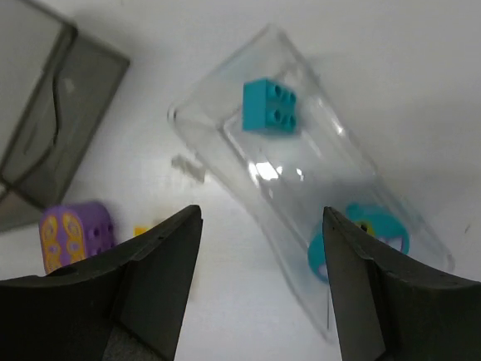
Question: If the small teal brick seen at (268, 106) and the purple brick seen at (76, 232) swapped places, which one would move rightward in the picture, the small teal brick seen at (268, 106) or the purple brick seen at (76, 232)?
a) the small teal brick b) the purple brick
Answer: b

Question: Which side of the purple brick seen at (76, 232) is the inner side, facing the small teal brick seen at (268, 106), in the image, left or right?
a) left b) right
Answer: b

